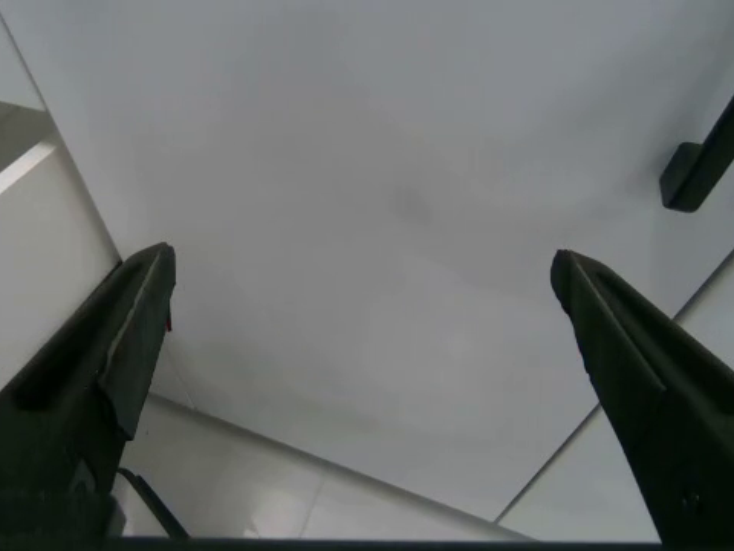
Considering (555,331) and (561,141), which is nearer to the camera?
(561,141)

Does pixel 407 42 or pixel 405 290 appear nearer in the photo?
pixel 407 42

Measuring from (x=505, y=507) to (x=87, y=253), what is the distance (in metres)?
0.455

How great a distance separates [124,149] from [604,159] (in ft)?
0.958

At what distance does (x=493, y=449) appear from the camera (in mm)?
420

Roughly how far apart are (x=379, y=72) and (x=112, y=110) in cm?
18.7

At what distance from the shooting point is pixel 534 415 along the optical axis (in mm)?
365

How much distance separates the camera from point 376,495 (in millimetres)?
613

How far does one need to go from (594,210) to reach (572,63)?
6.9 cm

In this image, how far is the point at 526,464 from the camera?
16.35 inches

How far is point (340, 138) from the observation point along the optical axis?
0.869 feet

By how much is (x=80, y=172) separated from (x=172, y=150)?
103 mm

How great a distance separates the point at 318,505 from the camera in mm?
604

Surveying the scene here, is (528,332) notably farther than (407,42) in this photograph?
Yes

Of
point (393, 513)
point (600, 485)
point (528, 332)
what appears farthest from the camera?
point (393, 513)

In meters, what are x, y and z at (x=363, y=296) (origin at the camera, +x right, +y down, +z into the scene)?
(-0.004, 0.014, 0.345)

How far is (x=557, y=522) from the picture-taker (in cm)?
47.2

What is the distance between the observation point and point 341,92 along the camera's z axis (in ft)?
0.807

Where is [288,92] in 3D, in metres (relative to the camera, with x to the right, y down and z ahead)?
(-0.041, -0.095, 0.256)

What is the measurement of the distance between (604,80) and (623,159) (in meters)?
0.035

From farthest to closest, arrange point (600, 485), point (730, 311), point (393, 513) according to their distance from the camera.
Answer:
point (393, 513), point (600, 485), point (730, 311)

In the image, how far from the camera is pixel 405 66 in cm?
22.7

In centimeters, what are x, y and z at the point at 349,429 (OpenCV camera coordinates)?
(-1.9, 15.3, 49.5)
